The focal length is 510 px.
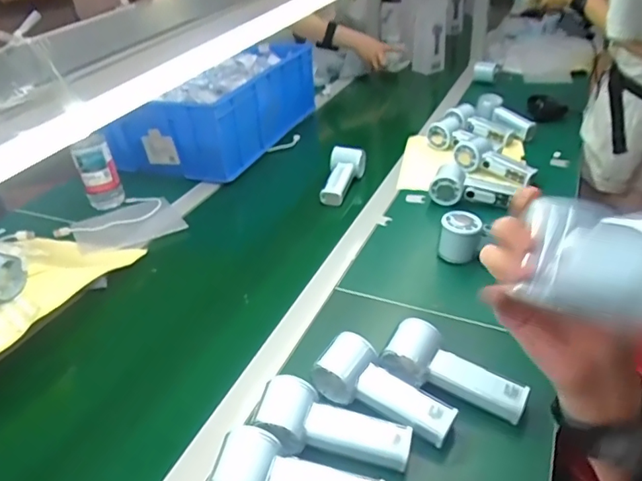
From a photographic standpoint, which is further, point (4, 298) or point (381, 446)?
point (4, 298)

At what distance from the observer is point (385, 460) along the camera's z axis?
0.483 meters

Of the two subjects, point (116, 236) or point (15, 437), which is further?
point (116, 236)

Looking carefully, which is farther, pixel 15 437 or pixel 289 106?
pixel 289 106

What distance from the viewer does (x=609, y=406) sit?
32.1 centimetres

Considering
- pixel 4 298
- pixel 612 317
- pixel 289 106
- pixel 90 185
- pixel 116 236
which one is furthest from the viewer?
pixel 289 106

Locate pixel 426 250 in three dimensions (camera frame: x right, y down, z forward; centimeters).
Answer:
(19.7, 1.8, 95.7)

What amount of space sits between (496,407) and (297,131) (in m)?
0.895

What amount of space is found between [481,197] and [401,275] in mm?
207

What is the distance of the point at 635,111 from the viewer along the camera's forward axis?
89.3 centimetres

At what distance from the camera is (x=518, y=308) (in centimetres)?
30.4

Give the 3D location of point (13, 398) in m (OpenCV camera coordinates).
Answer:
(-0.448, 0.231, 0.750)

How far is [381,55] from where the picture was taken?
1569 millimetres

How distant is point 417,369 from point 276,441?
0.547 feet

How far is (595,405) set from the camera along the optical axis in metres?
0.325

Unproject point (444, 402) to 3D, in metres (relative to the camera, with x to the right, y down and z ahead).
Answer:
(0.128, 0.168, 0.534)

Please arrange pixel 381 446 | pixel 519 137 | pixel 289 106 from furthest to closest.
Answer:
pixel 289 106 → pixel 519 137 → pixel 381 446

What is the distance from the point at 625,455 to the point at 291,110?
110.1cm

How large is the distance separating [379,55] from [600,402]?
1419mm

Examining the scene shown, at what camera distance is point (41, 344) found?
769mm

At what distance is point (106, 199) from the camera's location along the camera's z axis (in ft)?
3.213

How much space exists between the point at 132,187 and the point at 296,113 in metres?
0.454

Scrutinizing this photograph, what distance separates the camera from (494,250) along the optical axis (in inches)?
12.55
